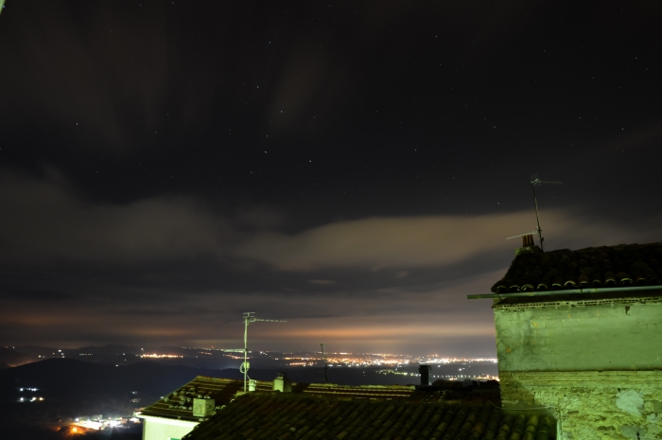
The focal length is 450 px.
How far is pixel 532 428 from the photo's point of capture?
30.7 feet

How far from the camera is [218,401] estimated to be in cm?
2041

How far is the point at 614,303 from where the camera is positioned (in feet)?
32.9

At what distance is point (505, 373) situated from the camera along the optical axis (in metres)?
10.6

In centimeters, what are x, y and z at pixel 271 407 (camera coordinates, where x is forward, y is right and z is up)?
(1320, -175, -555)

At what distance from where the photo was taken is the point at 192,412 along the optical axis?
19.0 meters

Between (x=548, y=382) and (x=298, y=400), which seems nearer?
(x=548, y=382)

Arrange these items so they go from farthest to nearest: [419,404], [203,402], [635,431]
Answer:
[203,402] > [419,404] > [635,431]

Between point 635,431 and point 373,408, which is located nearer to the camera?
point 635,431

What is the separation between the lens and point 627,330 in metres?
9.82

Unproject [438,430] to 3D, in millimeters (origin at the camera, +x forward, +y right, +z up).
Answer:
(9930, 2393, -4681)

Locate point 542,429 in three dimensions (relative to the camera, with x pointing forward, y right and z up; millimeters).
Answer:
(9359, 4442, -4392)

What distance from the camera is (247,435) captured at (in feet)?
37.1

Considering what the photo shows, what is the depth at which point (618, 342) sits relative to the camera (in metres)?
9.84

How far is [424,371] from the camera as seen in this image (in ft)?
83.1

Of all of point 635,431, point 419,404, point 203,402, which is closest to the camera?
point 635,431

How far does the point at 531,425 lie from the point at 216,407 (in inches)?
539

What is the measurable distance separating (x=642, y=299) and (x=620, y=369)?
159 centimetres

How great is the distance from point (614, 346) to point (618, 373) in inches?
21.9

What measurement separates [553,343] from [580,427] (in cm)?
180

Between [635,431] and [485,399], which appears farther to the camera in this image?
[485,399]

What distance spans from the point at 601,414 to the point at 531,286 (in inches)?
119

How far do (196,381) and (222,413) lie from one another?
41.4 feet
